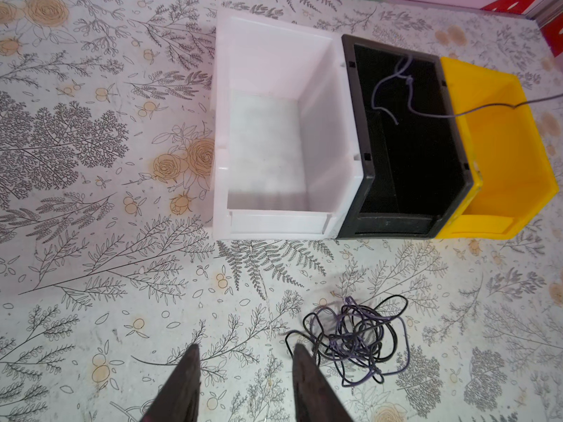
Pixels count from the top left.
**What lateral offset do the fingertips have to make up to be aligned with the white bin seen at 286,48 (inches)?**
Right by 1.4 inches

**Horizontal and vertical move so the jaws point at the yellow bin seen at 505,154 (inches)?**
Right by 11.9 inches, up by 1.0 inches

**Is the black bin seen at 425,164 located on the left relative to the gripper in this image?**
No

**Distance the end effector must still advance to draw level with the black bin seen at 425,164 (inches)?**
7.3 inches

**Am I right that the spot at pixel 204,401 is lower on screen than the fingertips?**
Yes

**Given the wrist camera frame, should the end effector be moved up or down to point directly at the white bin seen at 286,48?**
Up

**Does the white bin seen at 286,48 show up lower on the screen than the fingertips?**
No

